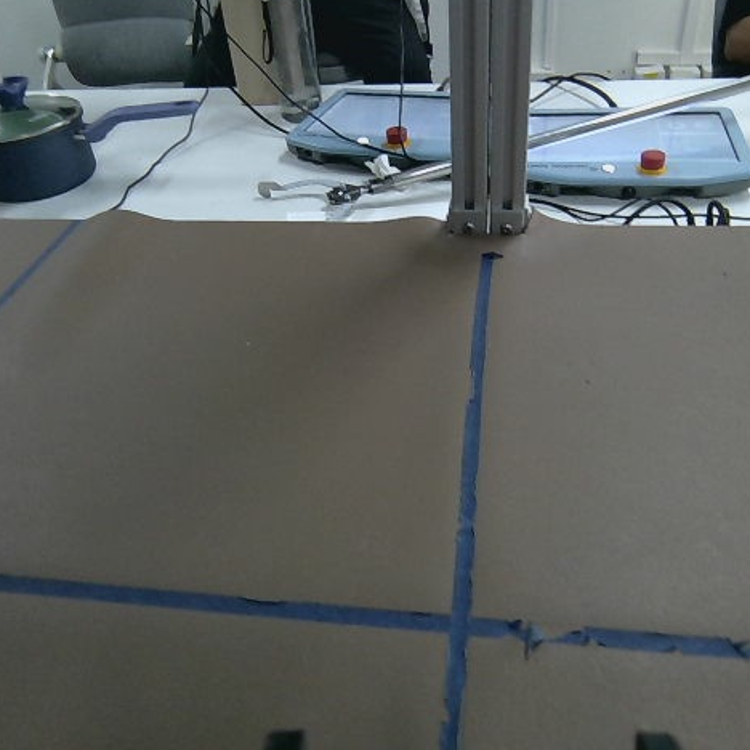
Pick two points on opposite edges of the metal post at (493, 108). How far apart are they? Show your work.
Real size ≈ 5.9 cm
Edges: (451, 108), (528, 109)
Size in the image = √((528 - 451)² + (109 - 108)²) = 77 px
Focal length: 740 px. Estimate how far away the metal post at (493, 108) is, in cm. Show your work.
Distance = focal length × real size / size in the image = 740 × 5.9 / 77 = 56.7 cm
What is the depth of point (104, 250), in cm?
67.2
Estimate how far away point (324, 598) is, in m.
0.376
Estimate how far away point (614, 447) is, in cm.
44.5
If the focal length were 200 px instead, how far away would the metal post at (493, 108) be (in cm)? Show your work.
Distance = focal length × real size / size in the image = 200 × 5.9 / 77 = 15.3 cm
